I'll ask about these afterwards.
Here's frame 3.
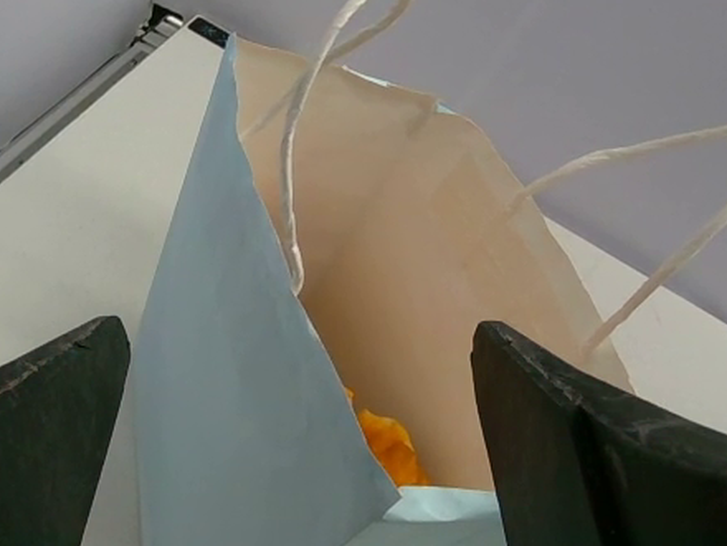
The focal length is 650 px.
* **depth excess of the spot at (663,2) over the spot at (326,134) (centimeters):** 30.0
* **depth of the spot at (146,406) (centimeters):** 38.3
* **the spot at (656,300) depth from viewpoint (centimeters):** 81.2
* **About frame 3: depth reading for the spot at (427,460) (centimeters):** 33.8
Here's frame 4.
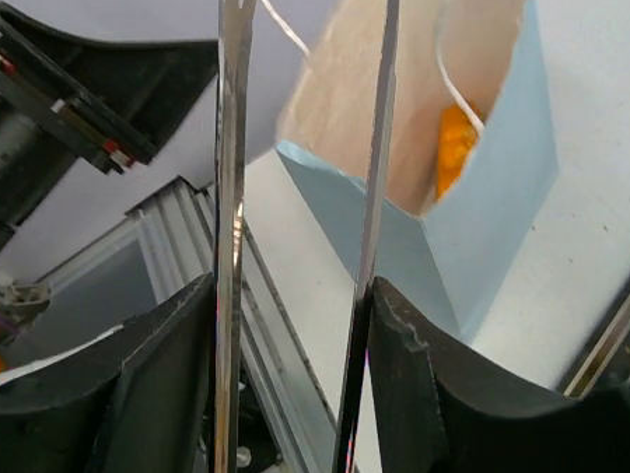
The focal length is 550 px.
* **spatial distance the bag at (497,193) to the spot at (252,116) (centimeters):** 42.8
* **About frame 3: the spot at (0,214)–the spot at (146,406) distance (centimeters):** 20.3
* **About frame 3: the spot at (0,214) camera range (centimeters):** 46.3
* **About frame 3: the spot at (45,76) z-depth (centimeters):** 56.9
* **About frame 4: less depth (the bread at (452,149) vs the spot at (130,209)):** bread at (452,149)
